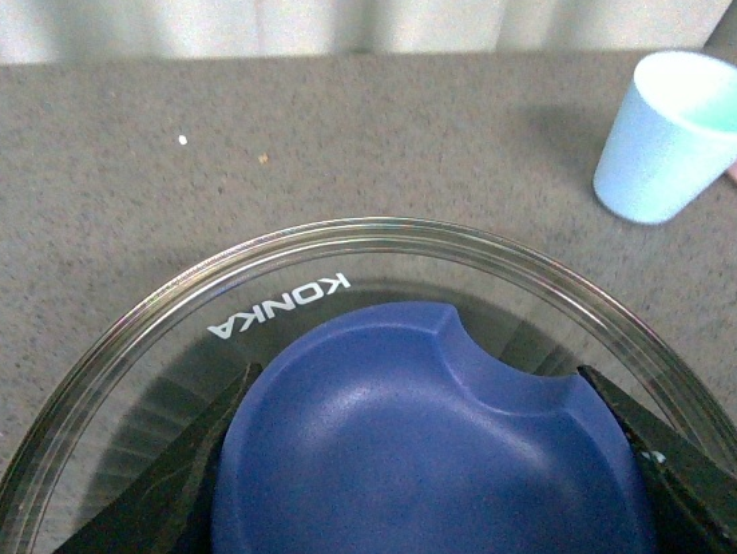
Depth of the point at (462, 242) from the viewer?
=> Depth: 16.1 cm.
Distance from the point at (595, 434) to the point at (462, 242)?
=> Best guess: 8.6 cm.
What's the range from the camera to the point at (381, 62)?
=> 43.1 cm, roughly.
Where along the depth axis is the point at (595, 434), counting from the camera?
=> I'd estimate 8.2 cm.
How far is the point at (341, 431) from where the picture was taken?
=> Around 8.8 cm.
